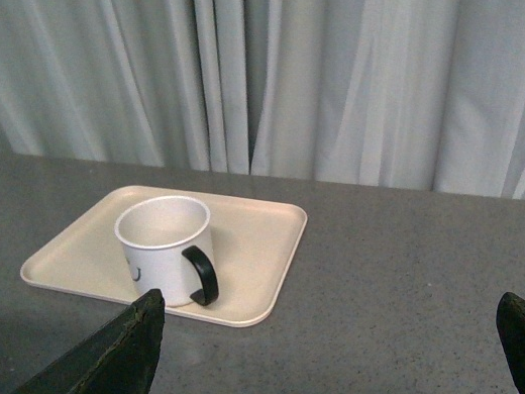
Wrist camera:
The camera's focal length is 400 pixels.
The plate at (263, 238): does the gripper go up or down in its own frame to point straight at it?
down
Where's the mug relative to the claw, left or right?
left
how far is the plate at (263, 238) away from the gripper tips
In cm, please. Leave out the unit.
43.6
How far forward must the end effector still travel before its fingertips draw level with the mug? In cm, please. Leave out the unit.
23.6
